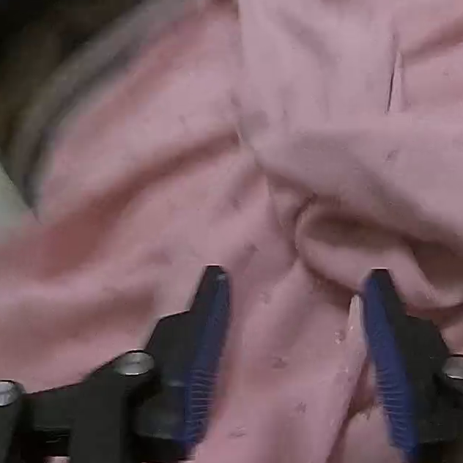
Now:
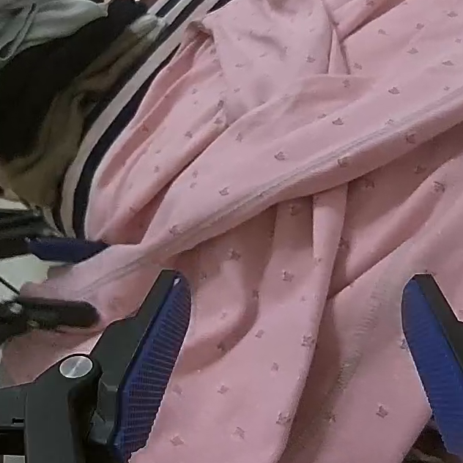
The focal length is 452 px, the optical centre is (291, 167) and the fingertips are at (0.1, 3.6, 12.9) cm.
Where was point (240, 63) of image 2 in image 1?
[265, 53]
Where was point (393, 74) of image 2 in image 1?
[462, 136]
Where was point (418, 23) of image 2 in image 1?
out of view
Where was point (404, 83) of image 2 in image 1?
out of view
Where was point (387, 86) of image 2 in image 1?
[456, 150]
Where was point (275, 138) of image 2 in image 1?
[305, 175]
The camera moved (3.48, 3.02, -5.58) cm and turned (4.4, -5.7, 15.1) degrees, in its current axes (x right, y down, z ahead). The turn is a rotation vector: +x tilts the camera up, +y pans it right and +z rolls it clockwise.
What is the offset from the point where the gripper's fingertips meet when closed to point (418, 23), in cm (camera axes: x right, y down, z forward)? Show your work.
Match in image 1: out of view, so can't triangulate
Depth by eye ≈ 26.4 cm
Right of the camera ≈ 8.0 cm
Down from the camera ≈ -9.0 cm
Offset = (right, down, depth) - fingertips = (8.0, -9.0, 26.4) - (0.1, 3.6, 12.9) = (7.9, -12.6, 13.5) cm
Would closing now pinch that exact spot? no
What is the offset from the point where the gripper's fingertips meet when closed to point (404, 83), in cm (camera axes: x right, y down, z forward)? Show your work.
Match in image 1: out of view, so can't triangulate
Depth by eye ≈ 22.1 cm
Right of the camera ≈ 5.7 cm
Down from the camera ≈ -4.3 cm
Offset = (right, down, depth) - fingertips = (5.7, -4.3, 22.1) - (0.1, 3.6, 12.9) = (5.6, -7.9, 9.2) cm
Would closing now pinch that exact spot? no
